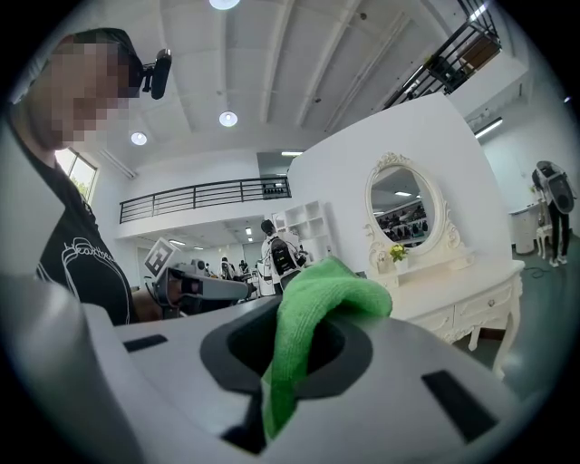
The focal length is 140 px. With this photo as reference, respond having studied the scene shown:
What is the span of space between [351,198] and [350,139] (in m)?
0.915

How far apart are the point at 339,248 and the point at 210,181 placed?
412.9cm

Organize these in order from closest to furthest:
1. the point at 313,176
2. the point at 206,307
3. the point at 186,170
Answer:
the point at 206,307 → the point at 313,176 → the point at 186,170

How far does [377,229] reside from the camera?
79.6 cm

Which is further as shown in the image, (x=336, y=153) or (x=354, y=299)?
(x=336, y=153)

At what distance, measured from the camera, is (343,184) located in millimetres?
2050

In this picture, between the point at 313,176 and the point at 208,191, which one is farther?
the point at 208,191

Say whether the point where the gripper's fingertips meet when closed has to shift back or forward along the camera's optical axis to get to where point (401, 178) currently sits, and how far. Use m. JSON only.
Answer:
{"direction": "forward", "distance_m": 0.677}

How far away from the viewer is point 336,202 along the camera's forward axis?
227.2 centimetres

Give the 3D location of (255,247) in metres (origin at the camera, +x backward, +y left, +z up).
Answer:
(-5.470, 1.370, -0.752)

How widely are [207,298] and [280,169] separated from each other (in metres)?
5.174

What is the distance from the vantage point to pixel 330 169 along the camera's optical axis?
230.8 cm

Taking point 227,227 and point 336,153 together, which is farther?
point 227,227

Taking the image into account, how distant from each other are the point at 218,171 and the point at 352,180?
4018 mm

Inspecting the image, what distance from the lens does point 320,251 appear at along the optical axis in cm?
280.1

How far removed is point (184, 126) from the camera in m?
3.446

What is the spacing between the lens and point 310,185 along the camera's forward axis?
9.991 ft

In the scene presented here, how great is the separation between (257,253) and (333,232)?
3.797 meters

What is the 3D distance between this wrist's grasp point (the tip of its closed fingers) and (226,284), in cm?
11.7

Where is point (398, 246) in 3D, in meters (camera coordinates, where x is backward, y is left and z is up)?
(-0.674, -0.645, -0.103)

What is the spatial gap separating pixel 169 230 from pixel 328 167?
4645 millimetres

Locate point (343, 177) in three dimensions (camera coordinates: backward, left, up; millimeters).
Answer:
(-2024, -886, 840)

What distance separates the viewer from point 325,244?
2303 mm

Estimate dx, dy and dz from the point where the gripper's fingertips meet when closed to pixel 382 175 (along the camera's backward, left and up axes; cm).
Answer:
(-71.1, -67.4, 43.6)

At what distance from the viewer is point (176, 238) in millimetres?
4132

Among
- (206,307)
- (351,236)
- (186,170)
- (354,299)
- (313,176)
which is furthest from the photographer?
(186,170)

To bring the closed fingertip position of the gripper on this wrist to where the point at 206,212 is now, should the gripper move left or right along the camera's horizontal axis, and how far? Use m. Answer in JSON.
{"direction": "left", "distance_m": 2.409}
